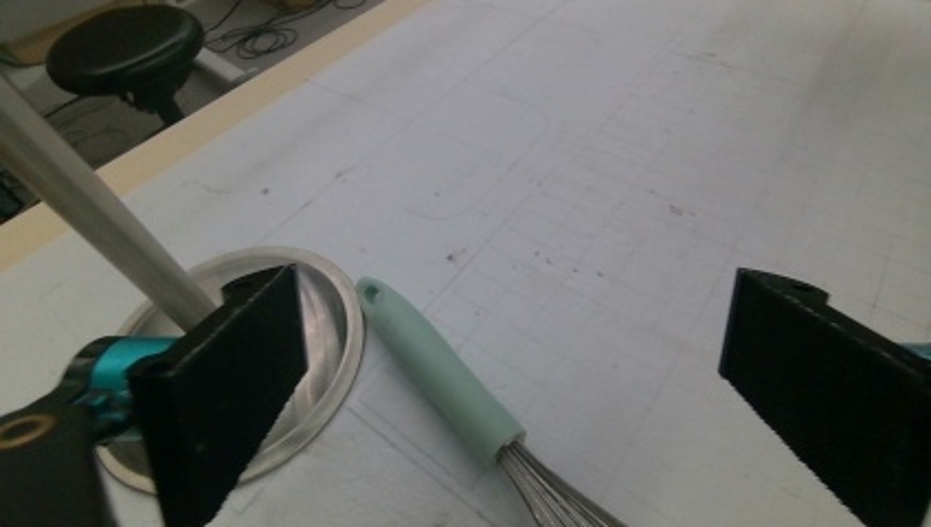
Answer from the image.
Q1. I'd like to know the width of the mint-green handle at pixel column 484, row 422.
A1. 2.2 cm

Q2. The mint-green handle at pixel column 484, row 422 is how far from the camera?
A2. 20.5 cm

